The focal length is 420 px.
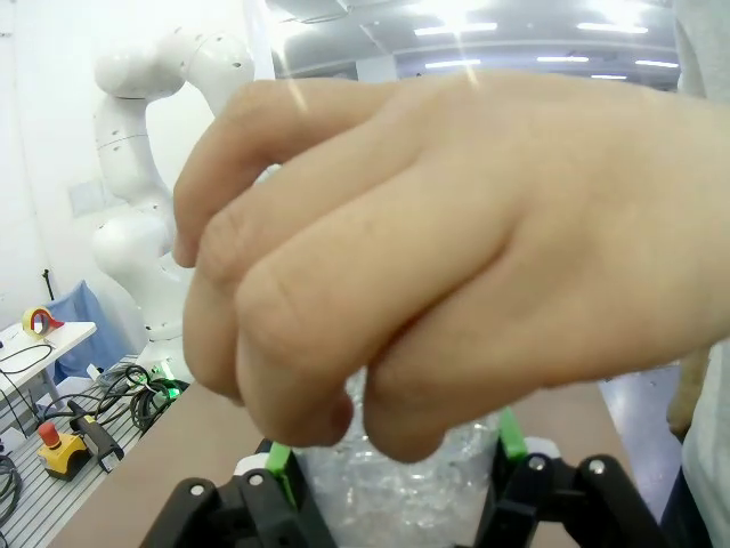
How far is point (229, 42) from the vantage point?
0.58 m

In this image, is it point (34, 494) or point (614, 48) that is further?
point (614, 48)

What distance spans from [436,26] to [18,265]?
16.514 feet

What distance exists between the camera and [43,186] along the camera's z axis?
210.3 centimetres

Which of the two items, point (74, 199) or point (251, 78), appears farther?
point (74, 199)

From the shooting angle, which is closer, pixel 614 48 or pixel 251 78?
pixel 251 78

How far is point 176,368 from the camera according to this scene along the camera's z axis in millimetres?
792

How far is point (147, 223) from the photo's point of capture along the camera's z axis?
721 mm

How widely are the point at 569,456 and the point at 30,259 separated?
3.11 metres

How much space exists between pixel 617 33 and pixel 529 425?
236.89 inches

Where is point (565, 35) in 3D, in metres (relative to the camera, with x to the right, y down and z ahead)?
(2.770, -3.345, 4.340)

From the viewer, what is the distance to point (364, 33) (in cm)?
455.0

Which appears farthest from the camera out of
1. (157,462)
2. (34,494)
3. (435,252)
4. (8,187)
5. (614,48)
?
(614,48)

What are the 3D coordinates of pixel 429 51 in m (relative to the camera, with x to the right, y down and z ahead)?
(0.997, -3.245, 5.063)

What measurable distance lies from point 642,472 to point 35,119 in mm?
3633

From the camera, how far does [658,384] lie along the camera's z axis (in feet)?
5.20

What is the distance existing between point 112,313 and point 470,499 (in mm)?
2715

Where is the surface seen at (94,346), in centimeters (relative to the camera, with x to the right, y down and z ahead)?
(-150.2, 33.8, 203.4)

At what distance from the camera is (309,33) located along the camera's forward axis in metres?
4.35

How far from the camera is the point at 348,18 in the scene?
4.09 metres

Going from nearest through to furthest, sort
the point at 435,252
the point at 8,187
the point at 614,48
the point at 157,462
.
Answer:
1. the point at 435,252
2. the point at 157,462
3. the point at 8,187
4. the point at 614,48

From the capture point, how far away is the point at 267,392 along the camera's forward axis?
0.07 m

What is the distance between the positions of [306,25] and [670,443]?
4961 millimetres
